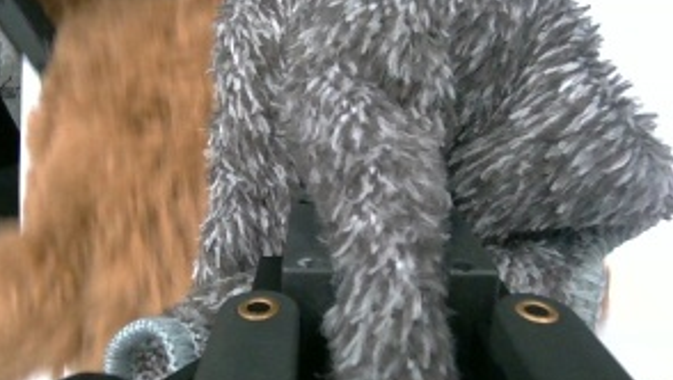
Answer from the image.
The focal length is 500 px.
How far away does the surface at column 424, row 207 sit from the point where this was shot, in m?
The depth is 0.078 m.
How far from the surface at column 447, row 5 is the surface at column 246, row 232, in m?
They're about 0.059 m apart.
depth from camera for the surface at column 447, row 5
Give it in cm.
Around 9.2 cm.
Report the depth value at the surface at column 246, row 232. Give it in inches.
It's about 4.1 in away.
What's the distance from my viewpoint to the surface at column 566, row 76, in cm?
That's 9.5 cm.
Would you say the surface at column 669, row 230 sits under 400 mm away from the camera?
yep
